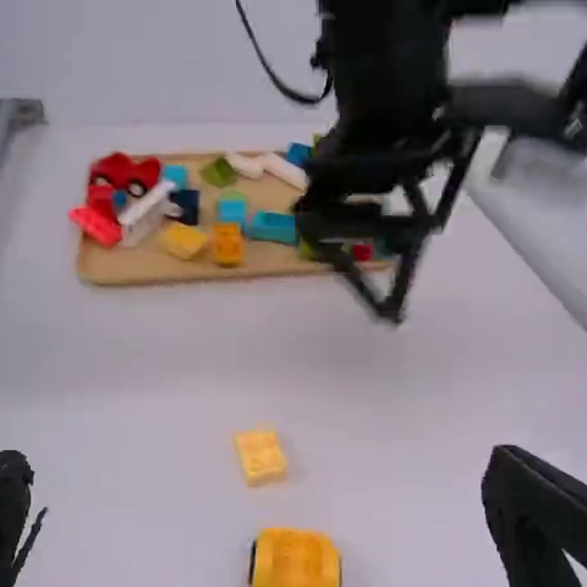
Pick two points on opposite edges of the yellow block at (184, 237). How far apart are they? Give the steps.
Actual size ≈ 4.0 cm
Edges: (175, 256), (190, 226)
Size in the image = √((190 - 175)² + (256 - 226)²) = 34 px
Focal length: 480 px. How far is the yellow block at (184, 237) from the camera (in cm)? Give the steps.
Depth = focal length · actual size / size in the image = 480 · 4.0 / 34 = 56.5 cm
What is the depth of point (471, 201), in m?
0.706
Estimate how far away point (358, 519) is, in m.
0.364
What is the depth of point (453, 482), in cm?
39.1
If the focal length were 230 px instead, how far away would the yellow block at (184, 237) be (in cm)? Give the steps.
Depth = focal length · actual size / size in the image = 230 · 4.0 / 34 = 27.1 cm
